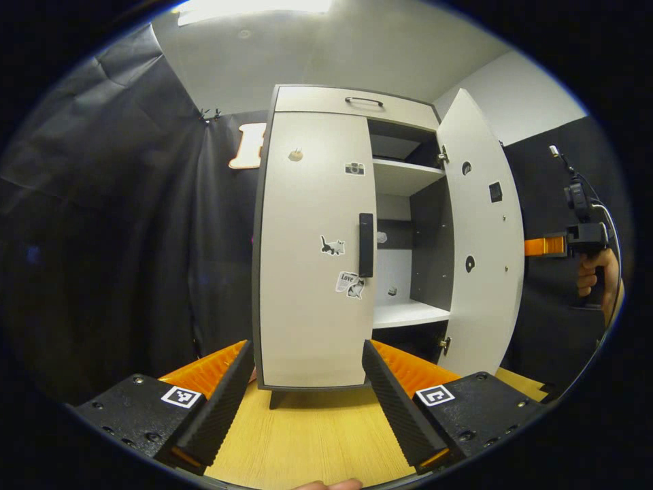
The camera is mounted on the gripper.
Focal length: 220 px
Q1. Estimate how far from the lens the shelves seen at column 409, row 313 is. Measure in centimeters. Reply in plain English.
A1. The distance from the camera to the shelves seen at column 409, row 313 is 56.1 centimetres.

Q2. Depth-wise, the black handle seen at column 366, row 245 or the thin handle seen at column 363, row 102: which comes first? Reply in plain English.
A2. Comparing the black handle seen at column 366, row 245 and the thin handle seen at column 363, row 102, the smaller distance from the camera belongs to the black handle.

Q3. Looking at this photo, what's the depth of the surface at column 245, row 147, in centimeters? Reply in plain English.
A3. The camera depth at the surface at column 245, row 147 is 89.7 centimetres.

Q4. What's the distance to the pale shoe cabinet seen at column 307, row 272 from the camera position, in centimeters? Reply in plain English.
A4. The distance from the camera to the pale shoe cabinet seen at column 307, row 272 is 44.8 centimetres.

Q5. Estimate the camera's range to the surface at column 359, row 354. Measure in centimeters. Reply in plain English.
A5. In camera coordinates, the surface at column 359, row 354 has a depth of 45.6 centimetres.

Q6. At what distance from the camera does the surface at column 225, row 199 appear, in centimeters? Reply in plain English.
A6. The distance between the camera and the surface at column 225, row 199 comes out to 88.8 centimetres.

